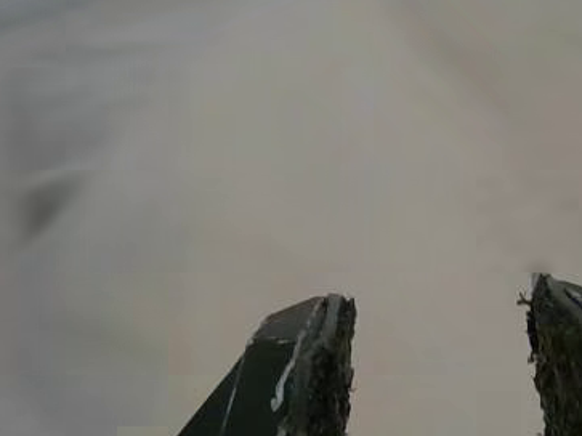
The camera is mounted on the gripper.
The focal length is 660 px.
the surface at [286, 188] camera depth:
0.338m.
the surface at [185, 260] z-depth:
0.322m.
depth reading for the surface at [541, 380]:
0.099m.
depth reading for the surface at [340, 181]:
0.335m.
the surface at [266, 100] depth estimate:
0.382m.
